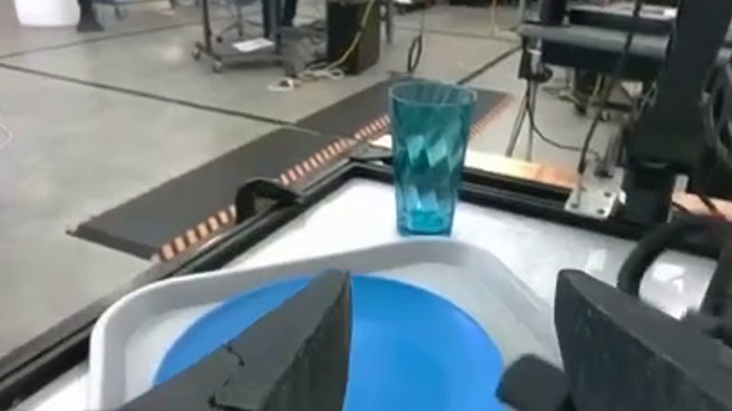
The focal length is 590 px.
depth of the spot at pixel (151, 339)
0.51 meters
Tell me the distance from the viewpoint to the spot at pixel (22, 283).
2.11 meters
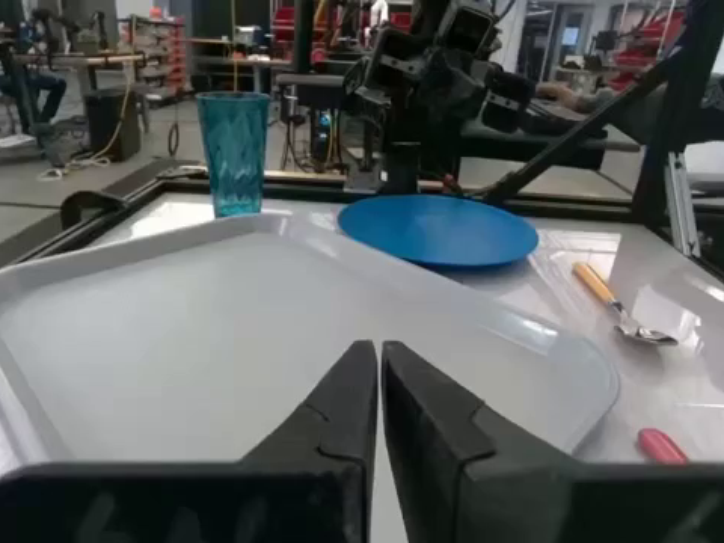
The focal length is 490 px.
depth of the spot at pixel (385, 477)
0.29 meters
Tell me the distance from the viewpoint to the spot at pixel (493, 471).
0.05 meters
